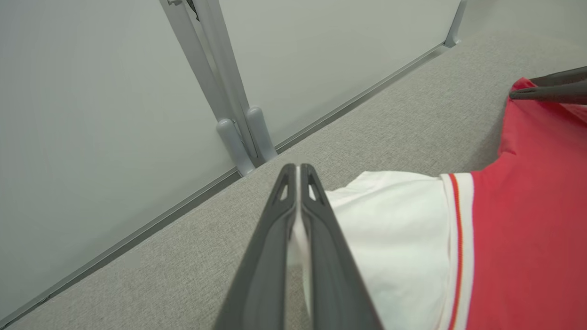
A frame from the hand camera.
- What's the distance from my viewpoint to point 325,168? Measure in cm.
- ~26.0 centimeters
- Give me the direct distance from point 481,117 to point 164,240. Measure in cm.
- ~39.3 centimeters
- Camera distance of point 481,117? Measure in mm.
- ~284 millimeters
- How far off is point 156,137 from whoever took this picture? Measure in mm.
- ~431 millimeters
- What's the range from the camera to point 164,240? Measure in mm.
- ~224 millimeters
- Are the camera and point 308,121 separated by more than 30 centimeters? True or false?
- true
